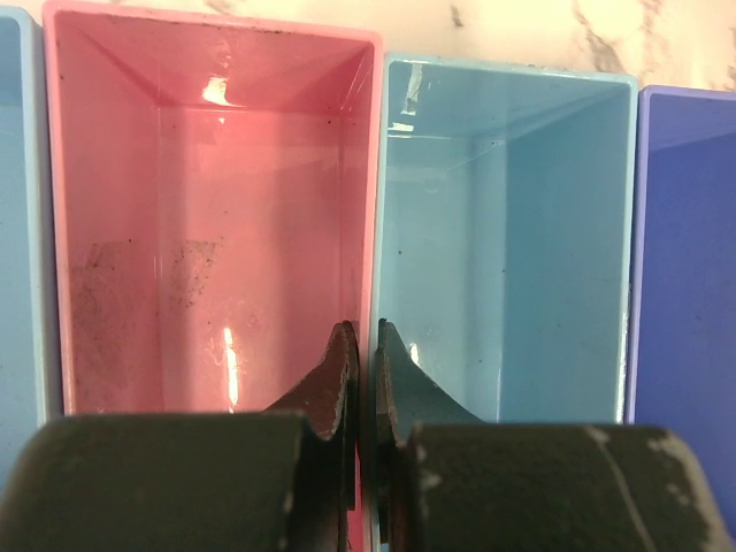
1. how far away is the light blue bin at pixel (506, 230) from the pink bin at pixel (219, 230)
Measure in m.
Estimated: 0.114 metres.
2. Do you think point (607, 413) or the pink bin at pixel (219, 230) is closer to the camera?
Going with point (607, 413).
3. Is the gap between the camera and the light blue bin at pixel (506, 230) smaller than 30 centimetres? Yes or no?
Yes.
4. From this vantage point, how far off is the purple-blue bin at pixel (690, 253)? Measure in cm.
That's 18.2 centimetres.
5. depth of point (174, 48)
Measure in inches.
About 4.5 inches.
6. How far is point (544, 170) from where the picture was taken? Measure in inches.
I'd estimate 6.4 inches.
